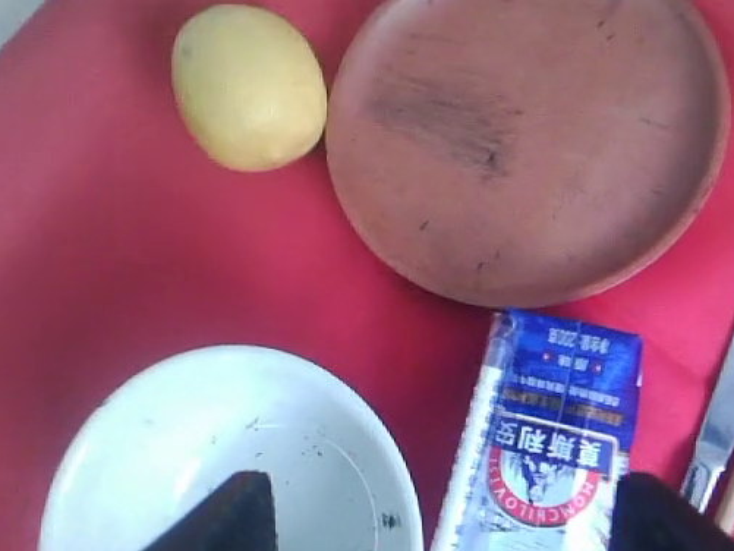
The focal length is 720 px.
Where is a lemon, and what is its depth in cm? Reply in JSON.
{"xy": [248, 84], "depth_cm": 26.1}
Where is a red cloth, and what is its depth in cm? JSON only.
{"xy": [125, 252], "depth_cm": 30.6}
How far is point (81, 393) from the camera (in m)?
0.301
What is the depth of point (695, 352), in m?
0.258
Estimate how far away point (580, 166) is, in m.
0.273
